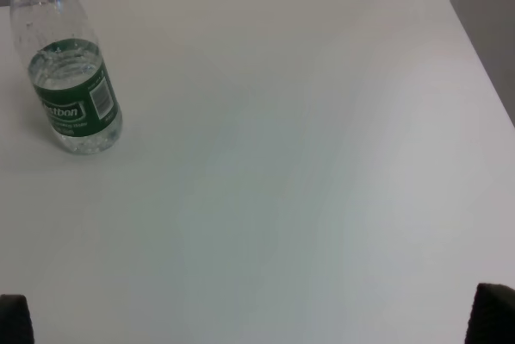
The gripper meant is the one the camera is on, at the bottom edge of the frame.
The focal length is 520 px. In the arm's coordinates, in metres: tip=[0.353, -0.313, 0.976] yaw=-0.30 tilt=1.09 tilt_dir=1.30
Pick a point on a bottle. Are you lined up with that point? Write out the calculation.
Bottle: pixel (70, 86)
Going straight down, the gripper lands: below the image
Offset right in the image: about -0.137 m
Offset up in the image: about 0.274 m
Image right, in the arm's axes = (cos(yaw), sin(yaw)) = (cos(-0.30), sin(-0.30)) = (0.955, -0.296)
Image up, in the arm's axes = (-sin(yaw), cos(yaw)) = (0.296, 0.955)
Move = offset right * image right + offset up * image up = -0.137 * (0.955, -0.296) + 0.274 * (0.296, 0.955) = (-0.050, 0.302) m
Goal = tip + move = (0.353, -0.313) + (-0.050, 0.302) = (0.303, -0.011) m
Distance to move = sqrt((-0.050)^2 + 0.302^2) = 0.306 m
Lined up (within 0.02 m)? 0.306 >= 0.02, so no
